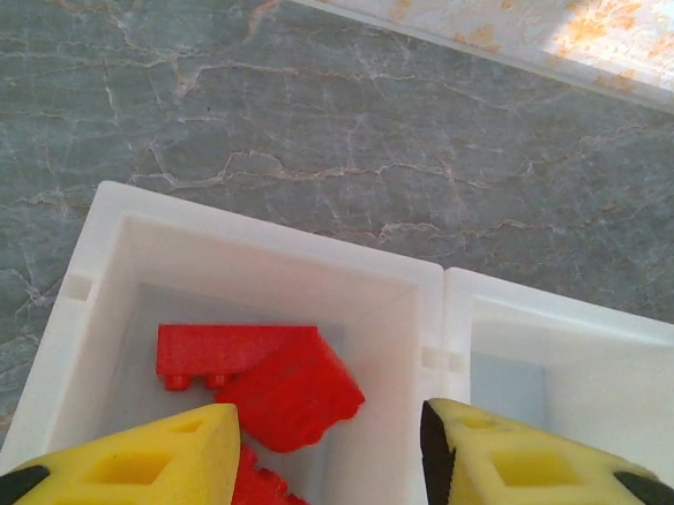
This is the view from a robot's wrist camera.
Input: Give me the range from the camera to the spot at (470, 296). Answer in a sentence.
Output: From the viewpoint of this photo, the spot at (470, 296) is 16.6 centimeters away.
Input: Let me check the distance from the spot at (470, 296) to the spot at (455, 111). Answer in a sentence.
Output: Between the spot at (470, 296) and the spot at (455, 111), the distance is 18.6 centimeters.
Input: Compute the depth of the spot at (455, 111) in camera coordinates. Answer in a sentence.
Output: The depth of the spot at (455, 111) is 31.1 centimeters.
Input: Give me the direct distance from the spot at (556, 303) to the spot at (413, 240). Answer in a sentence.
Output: Taking depth into account, the spot at (556, 303) and the spot at (413, 240) are 9.6 centimeters apart.
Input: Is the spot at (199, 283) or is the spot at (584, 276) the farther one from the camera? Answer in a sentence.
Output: When the spot at (199, 283) and the spot at (584, 276) are compared by camera distance, the farther is the spot at (584, 276).
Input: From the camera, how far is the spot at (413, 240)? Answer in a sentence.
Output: Relative to the camera, the spot at (413, 240) sits at a depth of 26.3 centimeters.
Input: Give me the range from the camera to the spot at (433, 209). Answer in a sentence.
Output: Relative to the camera, the spot at (433, 209) sits at a depth of 27.6 centimeters.
